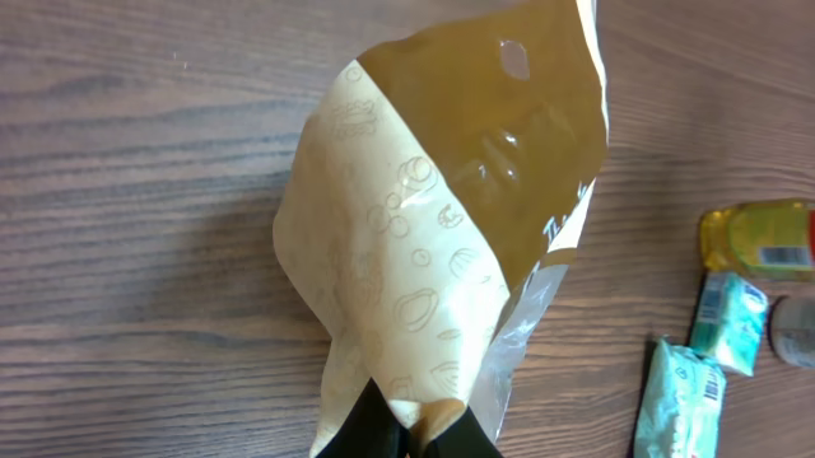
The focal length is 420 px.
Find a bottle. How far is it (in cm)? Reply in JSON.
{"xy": [757, 235], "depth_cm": 32.4}
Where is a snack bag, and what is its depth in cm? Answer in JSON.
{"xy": [451, 150], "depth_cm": 8.4}
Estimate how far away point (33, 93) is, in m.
0.19
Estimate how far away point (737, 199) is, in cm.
39.1
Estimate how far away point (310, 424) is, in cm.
22.7
